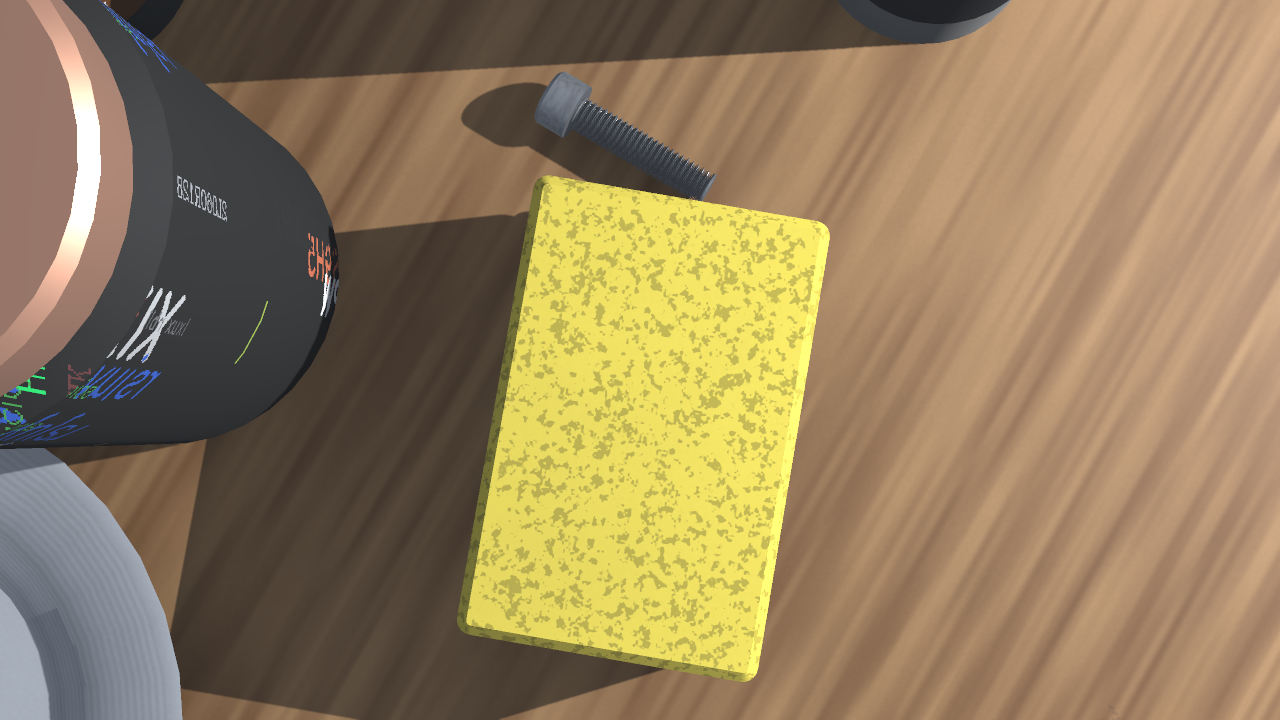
the sponge at pixel <644, 428> z-depth: 26 centimeters.
depth diff the bolt at pixel <616, 136> - the spot at <220, 102>: 5 centimeters.
viewer distance to the spot at <578, 48>: 30 centimeters.
3D dist the bolt at pixel <616, 136> to the spot at <742, 353>: 6 centimeters.
the spot at <742, 353> distance from viewpoint: 26 centimeters.
depth to the spot at <37, 676>: 29 centimeters.
